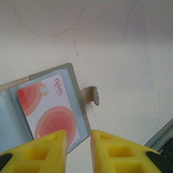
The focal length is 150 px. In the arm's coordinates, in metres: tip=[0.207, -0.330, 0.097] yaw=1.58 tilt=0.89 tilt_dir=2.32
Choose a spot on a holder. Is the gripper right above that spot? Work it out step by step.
Holder: pixel (0, 105)
Spot straight below the gripper: (31, 123)
Gap right in the picture ~ -0.029 m
Gap up in the picture ~ 0.019 m
Picture right, in the arm's axes = (cos(yaw), sin(yaw)) = (cos(1.58), sin(1.58)) = (-0.009, 1.000)
Picture up, in the arm's axes = (-sin(yaw), cos(yaw)) = (-1.000, -0.009)
Move = gap right * picture right + gap up * picture up = -0.029 * (-0.009, 1.000) + 0.019 * (-1.000, -0.009) = (-0.019, -0.029) m
Goal = tip + move = (0.207, -0.330) + (-0.019, -0.029) = (0.188, -0.359) m
Distance to move = sqrt((-0.019)**2 + (-0.029)**2) = 0.035 m
Lined up (within 0.02 m)? 0.035 >= 0.02, so no
